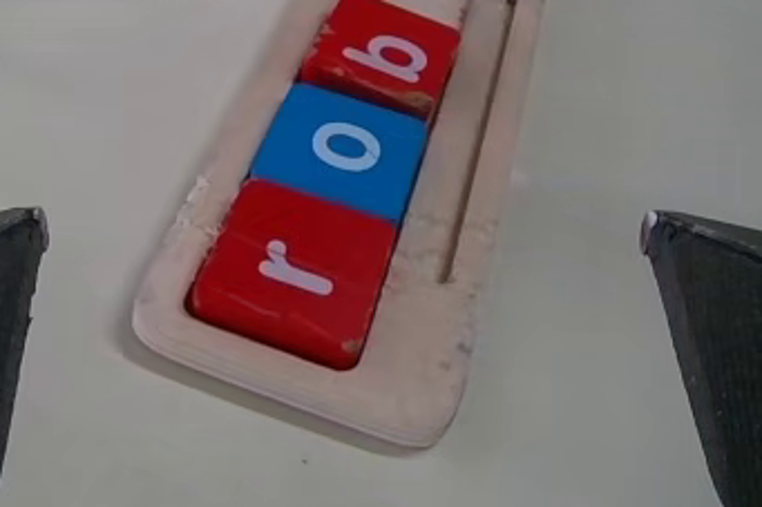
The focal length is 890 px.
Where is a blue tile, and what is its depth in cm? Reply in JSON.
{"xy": [343, 150], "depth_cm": 18.4}
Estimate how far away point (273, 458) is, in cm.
14.6
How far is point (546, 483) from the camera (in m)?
0.149
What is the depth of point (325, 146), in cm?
18.4
